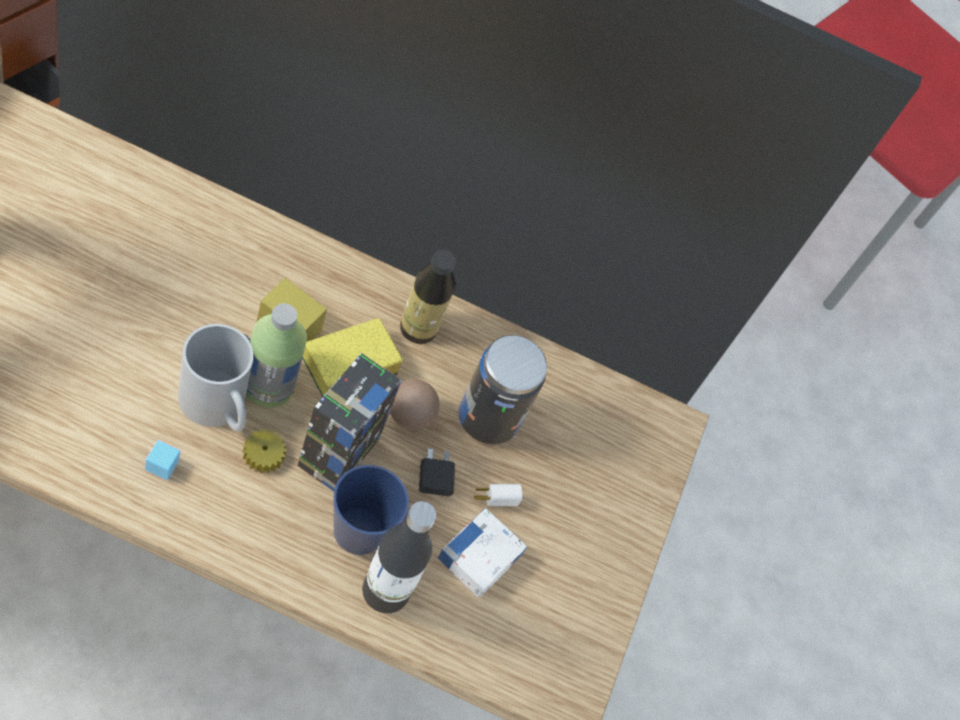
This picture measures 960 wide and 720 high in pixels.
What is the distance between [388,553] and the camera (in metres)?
1.692

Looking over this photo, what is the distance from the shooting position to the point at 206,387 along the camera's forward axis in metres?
1.797

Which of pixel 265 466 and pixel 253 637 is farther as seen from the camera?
pixel 253 637

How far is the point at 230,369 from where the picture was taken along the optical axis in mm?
1909

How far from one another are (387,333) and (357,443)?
0.744 ft

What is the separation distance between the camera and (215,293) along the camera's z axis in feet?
6.505

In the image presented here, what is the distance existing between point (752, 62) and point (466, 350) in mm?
543

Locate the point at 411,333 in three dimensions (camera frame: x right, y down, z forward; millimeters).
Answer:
(-92, -36, 1999)

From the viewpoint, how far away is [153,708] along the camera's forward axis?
8.394 feet

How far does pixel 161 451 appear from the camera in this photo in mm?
1817

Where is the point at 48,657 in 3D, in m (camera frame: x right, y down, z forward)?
(-0.745, 0.514, 2.561)

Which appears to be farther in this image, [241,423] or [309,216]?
[309,216]

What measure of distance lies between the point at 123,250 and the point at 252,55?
14.24 inches

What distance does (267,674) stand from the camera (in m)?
2.634

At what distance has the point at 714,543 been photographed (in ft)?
9.766

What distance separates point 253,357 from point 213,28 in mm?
561

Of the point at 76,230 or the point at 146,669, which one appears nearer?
the point at 76,230
